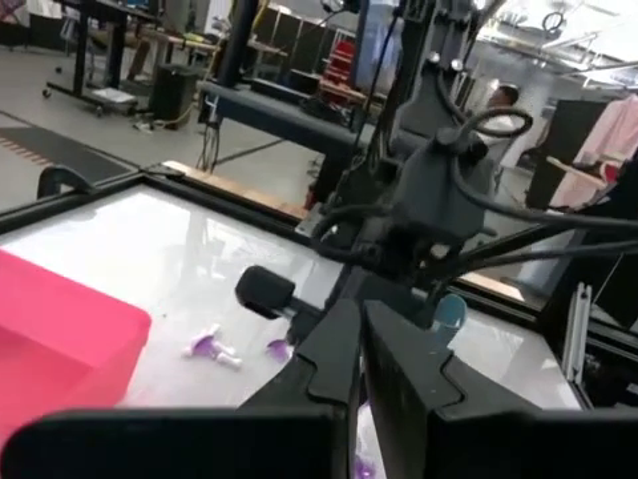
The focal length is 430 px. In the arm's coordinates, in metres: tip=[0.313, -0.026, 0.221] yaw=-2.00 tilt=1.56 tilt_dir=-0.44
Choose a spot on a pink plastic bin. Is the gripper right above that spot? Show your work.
Pink plastic bin: at (19, 343)
Where the gripper would land: below the image
Offset right in the image ≈ -0.198 m
Offset up in the image ≈ 0.204 m
Image right, in the arm's axes = (cos(yaw), sin(yaw)) = (cos(-2.00), sin(-2.00)) = (-0.416, -0.909)
Image up, in the arm's axes = (-sin(yaw), cos(yaw)) = (0.909, -0.416)
Move = offset right · image right + offset up · image up = -0.198 · (-0.416, -0.909) + 0.204 · (0.909, -0.416) = (0.268, 0.095) m
Target = tip + move = (0.313, -0.026) + (0.268, 0.095) = (0.581, 0.069) m
Length of the move = √(0.268² + 0.095²) = 0.284 m
Lined up (within 0.02 m)? 0.284 ≥ 0.02, so no
